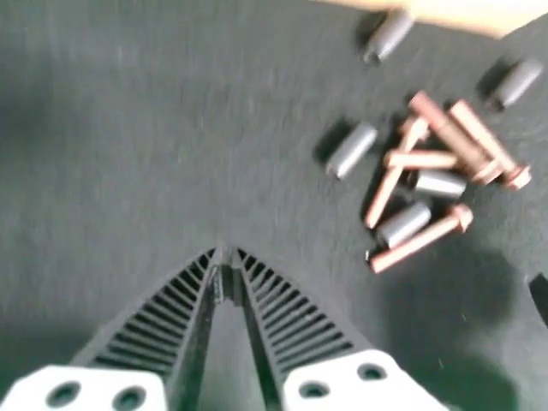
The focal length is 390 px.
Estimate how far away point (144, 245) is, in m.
0.228
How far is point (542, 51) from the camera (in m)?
0.255
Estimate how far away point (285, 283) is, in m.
0.105
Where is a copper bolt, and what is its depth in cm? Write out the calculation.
Pixel: (459, 217)
Edge pixels: (375, 272), (471, 210)
Size in pixels = sqrt((471 - 375)**2 + (272 - 210)**2) = 114 px
Physical size ~ 7.3 cm
Depth = focal length * physical size / size in pixels = 390 * 7.3 / 114 = 25.0 cm
